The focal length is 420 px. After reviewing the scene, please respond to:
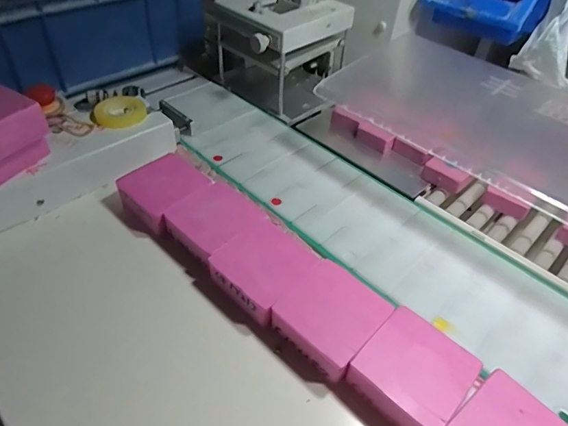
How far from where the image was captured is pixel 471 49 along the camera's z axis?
2.145ft

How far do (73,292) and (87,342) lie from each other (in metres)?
0.074

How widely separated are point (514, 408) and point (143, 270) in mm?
400

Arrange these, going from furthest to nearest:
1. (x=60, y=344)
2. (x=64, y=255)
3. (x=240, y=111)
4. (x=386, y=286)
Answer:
(x=240, y=111) > (x=60, y=344) > (x=64, y=255) > (x=386, y=286)

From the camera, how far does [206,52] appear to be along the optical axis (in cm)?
68.6

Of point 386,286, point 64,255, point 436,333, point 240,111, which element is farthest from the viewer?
point 240,111

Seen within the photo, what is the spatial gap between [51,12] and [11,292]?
12.48 inches

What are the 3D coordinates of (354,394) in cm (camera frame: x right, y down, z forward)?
(5.0, 12.9, 29.9)

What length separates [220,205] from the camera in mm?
388

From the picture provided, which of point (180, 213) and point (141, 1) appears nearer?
point (180, 213)

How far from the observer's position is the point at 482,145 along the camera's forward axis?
1.534 ft

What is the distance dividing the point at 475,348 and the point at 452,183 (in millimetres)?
188

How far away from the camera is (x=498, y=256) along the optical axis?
0.391 metres

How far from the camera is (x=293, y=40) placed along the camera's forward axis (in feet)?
1.597

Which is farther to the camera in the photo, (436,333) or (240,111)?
(240,111)

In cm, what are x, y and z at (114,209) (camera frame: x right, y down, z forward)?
(-17.1, -0.3, 42.4)

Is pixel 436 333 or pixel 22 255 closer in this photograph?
pixel 436 333

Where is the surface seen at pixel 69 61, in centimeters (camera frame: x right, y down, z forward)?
(-27.7, -19.5, 54.3)

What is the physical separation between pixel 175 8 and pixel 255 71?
0.139 meters

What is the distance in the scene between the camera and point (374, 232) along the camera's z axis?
0.400 metres

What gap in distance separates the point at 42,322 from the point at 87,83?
1.005 feet

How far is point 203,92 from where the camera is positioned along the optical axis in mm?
578

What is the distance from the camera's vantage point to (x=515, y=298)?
0.353 metres
